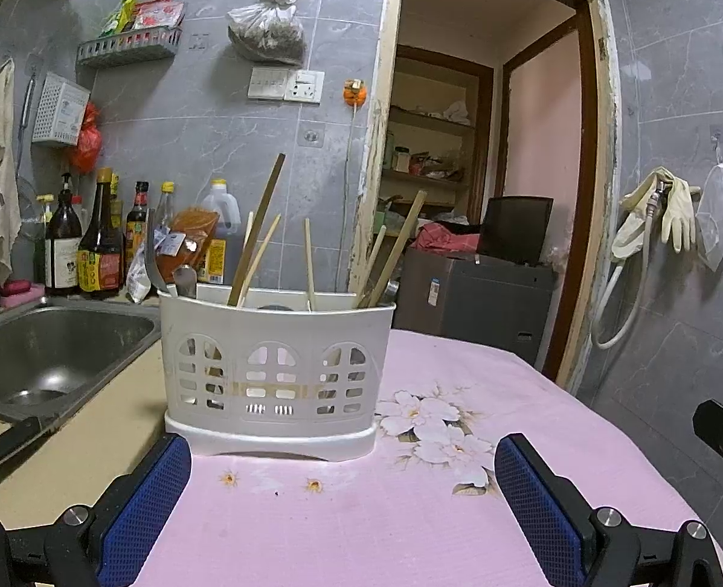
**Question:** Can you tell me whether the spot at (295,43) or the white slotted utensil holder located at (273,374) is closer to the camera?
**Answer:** white slotted utensil holder located at (273,374)

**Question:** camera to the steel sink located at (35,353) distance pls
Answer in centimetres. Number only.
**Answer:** 48.3

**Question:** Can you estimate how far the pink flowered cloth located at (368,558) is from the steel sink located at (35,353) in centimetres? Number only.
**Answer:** 68.4

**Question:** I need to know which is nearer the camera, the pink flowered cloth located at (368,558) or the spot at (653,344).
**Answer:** pink flowered cloth located at (368,558)

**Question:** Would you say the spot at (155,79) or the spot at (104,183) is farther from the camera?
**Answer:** spot at (155,79)

